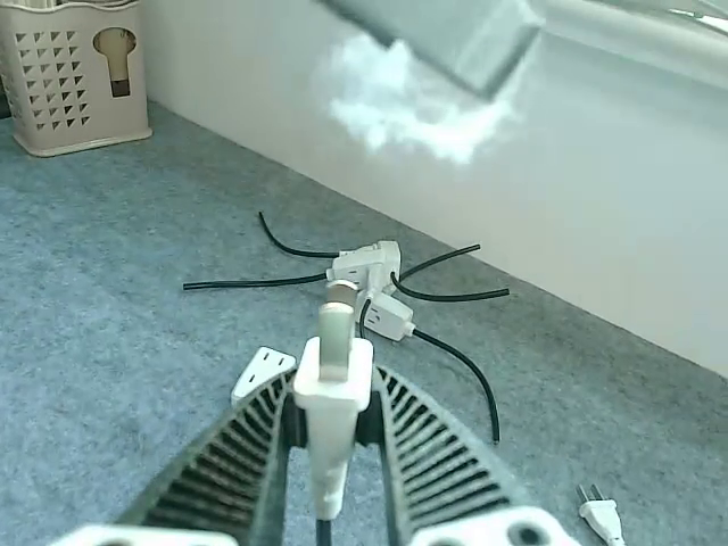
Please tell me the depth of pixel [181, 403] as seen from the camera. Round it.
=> roughly 14in
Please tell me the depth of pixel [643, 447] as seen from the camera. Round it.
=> roughly 16in
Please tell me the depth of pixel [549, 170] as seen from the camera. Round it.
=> roughly 20in
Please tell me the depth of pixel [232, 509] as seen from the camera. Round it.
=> roughly 3in
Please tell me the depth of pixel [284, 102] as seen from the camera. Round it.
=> roughly 26in
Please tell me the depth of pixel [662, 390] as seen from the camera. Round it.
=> roughly 18in
